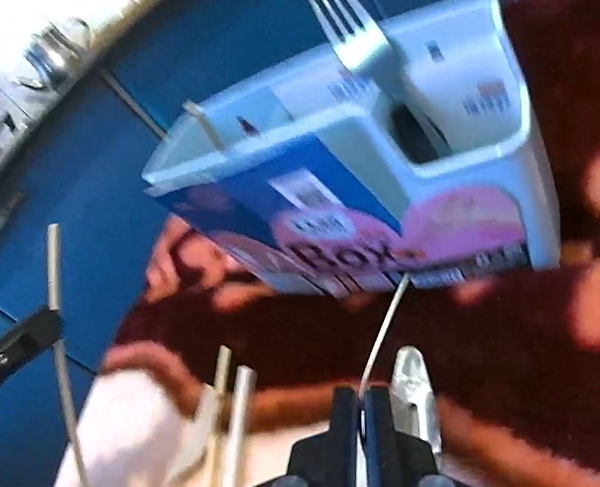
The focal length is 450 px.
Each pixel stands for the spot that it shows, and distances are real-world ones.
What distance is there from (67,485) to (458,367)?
33.4 cm

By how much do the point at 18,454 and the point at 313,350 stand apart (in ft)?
2.465

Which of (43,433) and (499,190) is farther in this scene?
(43,433)

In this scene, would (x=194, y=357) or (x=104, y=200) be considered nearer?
(x=194, y=357)

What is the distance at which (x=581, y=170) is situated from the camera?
207 mm

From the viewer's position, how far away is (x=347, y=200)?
17.7cm

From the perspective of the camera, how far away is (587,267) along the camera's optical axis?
168 mm

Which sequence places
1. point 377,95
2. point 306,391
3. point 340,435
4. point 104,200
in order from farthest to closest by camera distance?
point 104,200 → point 306,391 → point 377,95 → point 340,435

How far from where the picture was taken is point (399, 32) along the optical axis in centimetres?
18.2

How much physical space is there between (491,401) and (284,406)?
10.7 cm

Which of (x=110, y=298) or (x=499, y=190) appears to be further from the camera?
(x=110, y=298)

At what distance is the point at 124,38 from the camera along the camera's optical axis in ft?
1.937

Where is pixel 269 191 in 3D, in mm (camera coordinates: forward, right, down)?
(185, -13, -21)

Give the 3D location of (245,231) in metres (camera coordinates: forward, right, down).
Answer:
(0.223, -0.027, -0.006)

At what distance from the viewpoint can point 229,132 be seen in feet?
0.887

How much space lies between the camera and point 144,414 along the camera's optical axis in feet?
0.968

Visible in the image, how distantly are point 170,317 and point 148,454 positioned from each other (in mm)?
115

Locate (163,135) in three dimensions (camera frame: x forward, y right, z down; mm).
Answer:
(674, -216, -170)

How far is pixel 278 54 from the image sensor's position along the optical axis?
729mm

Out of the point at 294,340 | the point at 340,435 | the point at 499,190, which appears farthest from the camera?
the point at 294,340

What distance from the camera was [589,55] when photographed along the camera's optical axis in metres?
0.252

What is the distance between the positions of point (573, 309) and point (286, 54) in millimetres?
689

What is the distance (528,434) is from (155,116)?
65.8cm
